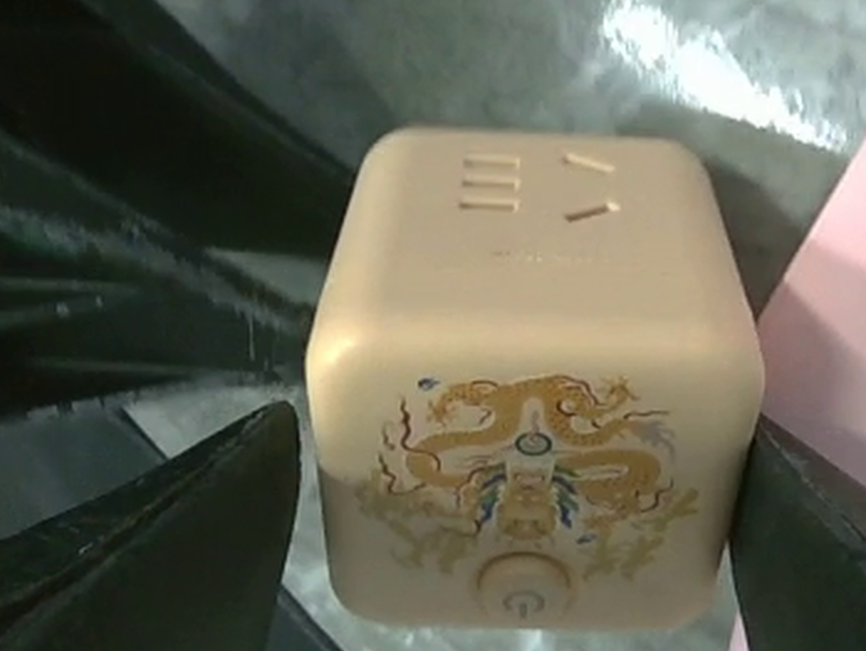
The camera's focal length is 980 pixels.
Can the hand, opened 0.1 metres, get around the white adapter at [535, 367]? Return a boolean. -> True
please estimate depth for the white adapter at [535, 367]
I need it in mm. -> 116
